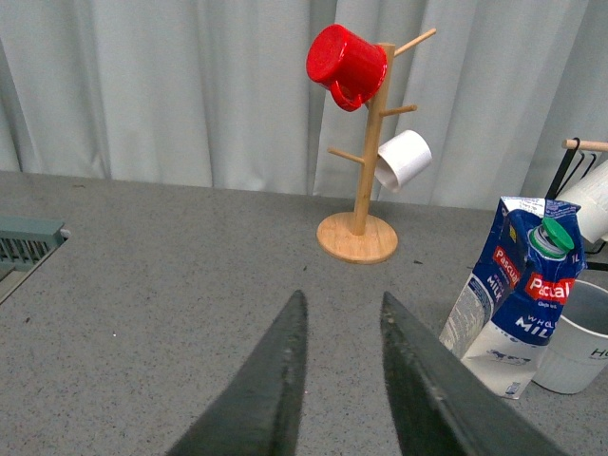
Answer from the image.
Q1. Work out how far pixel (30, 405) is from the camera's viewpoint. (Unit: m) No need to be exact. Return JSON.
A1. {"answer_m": 0.36}

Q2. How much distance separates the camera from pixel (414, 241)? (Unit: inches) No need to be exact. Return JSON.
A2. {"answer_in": 25}

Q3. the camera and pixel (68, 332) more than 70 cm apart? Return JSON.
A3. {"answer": false}

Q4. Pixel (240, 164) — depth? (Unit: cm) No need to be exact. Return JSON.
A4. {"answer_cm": 73}

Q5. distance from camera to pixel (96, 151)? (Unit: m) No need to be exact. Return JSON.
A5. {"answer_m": 0.75}

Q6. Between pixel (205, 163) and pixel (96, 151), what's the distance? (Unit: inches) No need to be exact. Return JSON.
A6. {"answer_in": 9}

